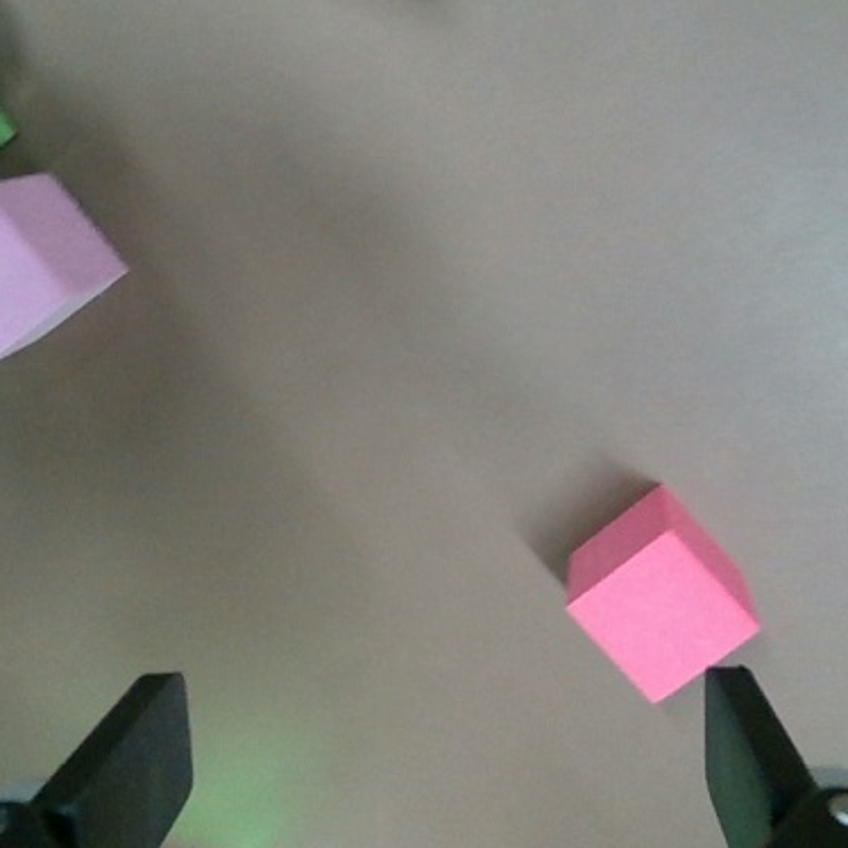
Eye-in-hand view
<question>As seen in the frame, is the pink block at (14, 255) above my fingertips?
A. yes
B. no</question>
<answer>A. yes</answer>
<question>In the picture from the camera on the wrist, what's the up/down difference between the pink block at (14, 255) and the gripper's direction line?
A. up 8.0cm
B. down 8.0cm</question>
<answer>A. up 8.0cm</answer>
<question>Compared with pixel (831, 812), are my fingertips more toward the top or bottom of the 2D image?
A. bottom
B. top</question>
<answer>B. top</answer>
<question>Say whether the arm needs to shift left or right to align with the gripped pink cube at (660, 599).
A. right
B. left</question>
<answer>A. right</answer>
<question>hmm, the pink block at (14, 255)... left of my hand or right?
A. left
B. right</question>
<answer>A. left</answer>
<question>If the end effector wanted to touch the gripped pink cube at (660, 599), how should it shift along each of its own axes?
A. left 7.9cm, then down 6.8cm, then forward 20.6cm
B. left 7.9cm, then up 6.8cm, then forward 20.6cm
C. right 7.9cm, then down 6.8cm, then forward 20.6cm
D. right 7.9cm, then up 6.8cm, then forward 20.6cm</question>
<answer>C. right 7.9cm, then down 6.8cm, then forward 20.6cm</answer>
